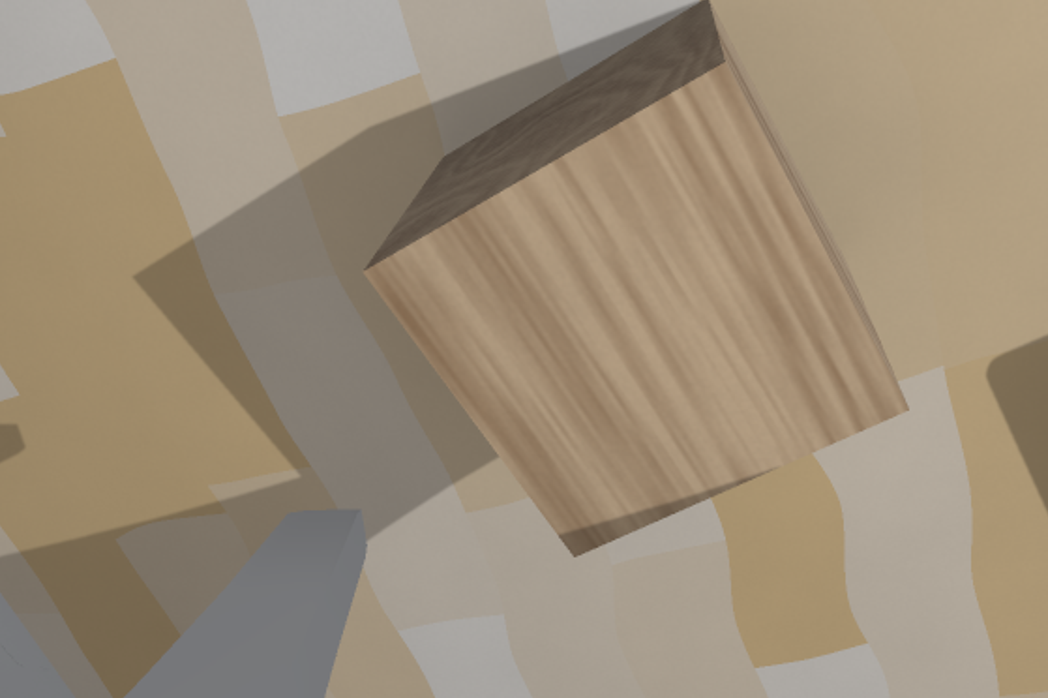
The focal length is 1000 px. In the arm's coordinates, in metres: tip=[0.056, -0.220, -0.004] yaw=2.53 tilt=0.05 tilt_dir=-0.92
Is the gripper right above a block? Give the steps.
Block: pixel (638, 289)
Going straight down, the gripper lands at: (707, 403)
Gap right in the picture ≈ -0.009 m
Gap up in the picture ≈ 0.016 m
Picture right, in the arm's axes = (cos(yaw), sin(yaw)) = (cos(2.53), sin(2.53)) = (-0.819, 0.574)
Picture up, in the arm's axes = (-sin(yaw), cos(yaw)) = (-0.574, -0.819)
Move = gap right · picture right + gap up · picture up = -0.009 · (-0.819, 0.574) + 0.016 · (-0.574, -0.819) = (-0.002, -0.018) m
Goal = tip + move = (0.056, -0.220) + (-0.002, -0.018) = (0.054, -0.238) m
Length of the move = √((-0.002)² + (-0.018)²) = 0.018 m
Lined up (within 0.02 m)? 0.018 < 0.02, so yes
